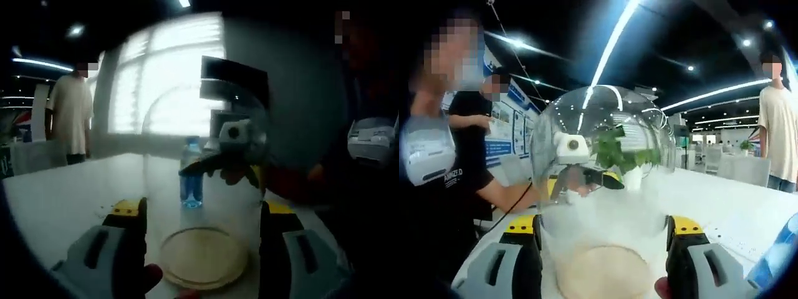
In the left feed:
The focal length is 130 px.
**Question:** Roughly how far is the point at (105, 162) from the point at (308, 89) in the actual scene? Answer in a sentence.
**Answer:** The actual distance between the point at (105, 162) and the point at (308, 89) is close to 194.9 cm.

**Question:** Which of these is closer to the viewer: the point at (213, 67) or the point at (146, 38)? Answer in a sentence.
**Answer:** Between the point at (213, 67) and the point at (146, 38), the one closer to the camera is the point at (213, 67).

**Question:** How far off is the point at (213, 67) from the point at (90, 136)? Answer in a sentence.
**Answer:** Taking depth into account, the point at (90, 136) and the point at (213, 67) are 263.7 cm apart.

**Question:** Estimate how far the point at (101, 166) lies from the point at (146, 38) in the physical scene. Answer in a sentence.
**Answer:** Going straight from the point at (146, 38) to the point at (101, 166) covers 216.6 cm.

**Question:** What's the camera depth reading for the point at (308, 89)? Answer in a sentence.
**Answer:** The camera sees the point at (308, 89) at a depth of 96.8 cm.

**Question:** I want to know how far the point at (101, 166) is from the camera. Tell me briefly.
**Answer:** The depth of the point at (101, 166) is 62.6 cm.

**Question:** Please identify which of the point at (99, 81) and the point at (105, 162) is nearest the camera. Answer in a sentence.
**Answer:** In the depth comparison of the point at (99, 81) and the point at (105, 162), the closer one is the point at (105, 162).

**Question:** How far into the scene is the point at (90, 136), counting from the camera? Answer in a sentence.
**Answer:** Along the camera's viewing axis, the point at (90, 136) is 193.5 cm out.

